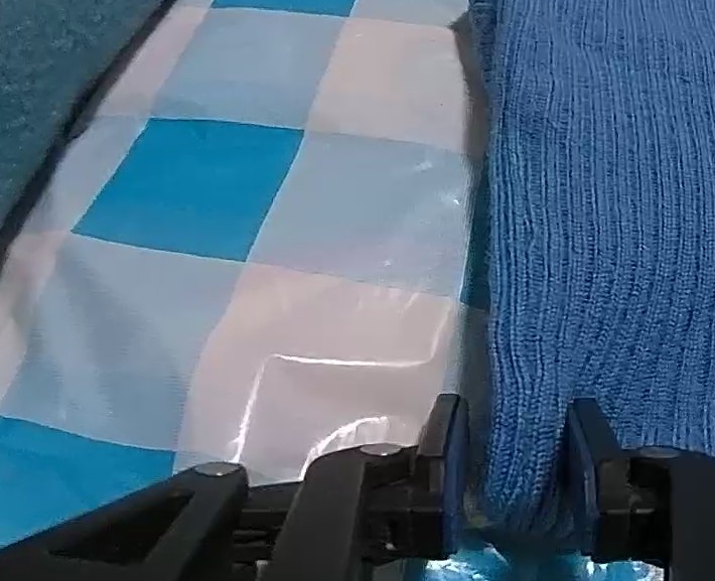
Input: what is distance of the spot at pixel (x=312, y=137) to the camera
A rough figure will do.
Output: 22 centimetres.
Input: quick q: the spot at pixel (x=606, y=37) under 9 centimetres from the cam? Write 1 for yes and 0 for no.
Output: 0
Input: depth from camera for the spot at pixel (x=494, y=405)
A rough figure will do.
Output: 14 centimetres.
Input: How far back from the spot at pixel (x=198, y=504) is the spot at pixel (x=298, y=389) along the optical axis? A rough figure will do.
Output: 8 centimetres.
